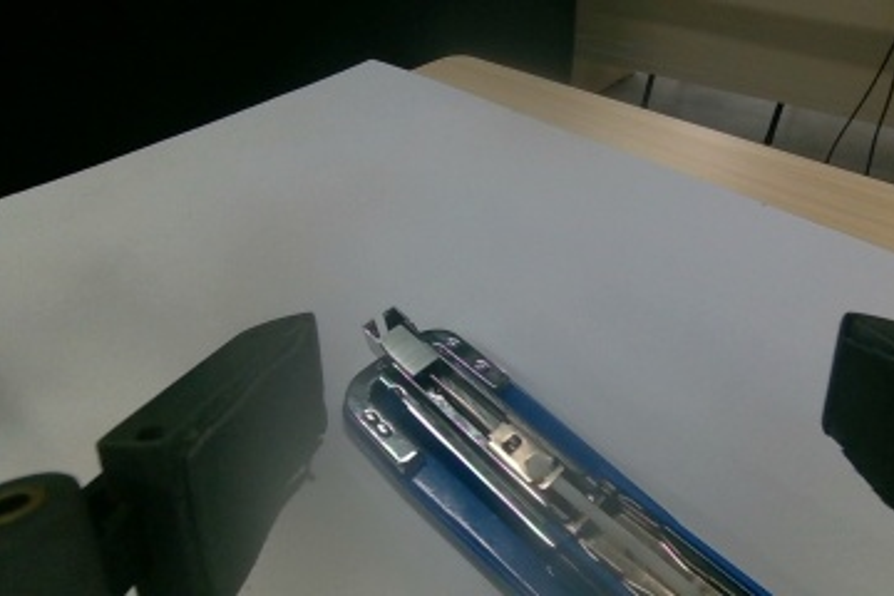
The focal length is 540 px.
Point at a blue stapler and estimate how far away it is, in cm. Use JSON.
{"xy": [555, 525], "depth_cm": 15.1}
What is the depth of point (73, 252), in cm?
32.0
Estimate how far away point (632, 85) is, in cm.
155.8
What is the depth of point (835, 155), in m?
1.254
